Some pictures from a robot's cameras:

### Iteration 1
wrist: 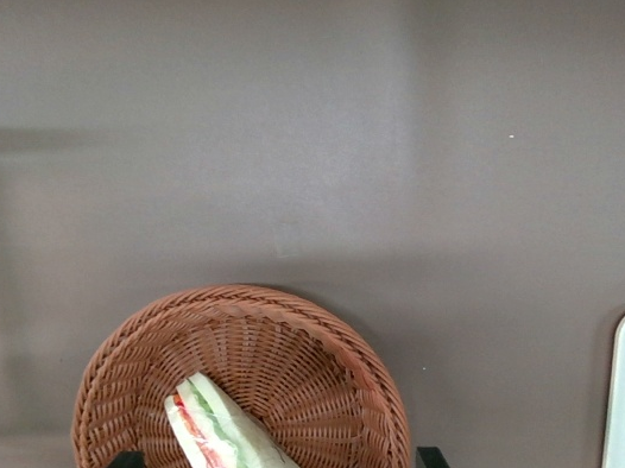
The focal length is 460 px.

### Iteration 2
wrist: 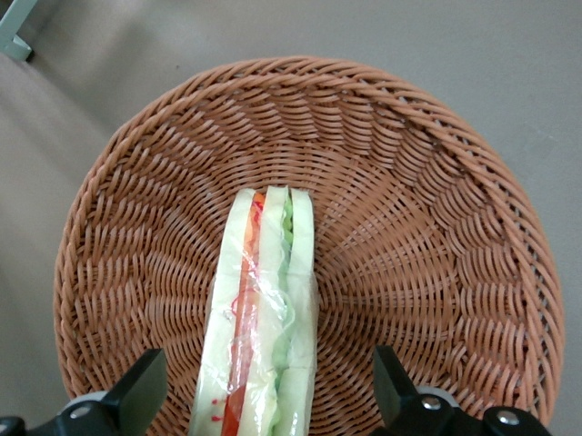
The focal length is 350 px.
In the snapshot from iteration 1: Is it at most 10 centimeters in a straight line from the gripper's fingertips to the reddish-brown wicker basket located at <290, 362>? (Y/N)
N.
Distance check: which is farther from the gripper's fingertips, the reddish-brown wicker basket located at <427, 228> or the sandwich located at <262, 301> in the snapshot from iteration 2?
The reddish-brown wicker basket.
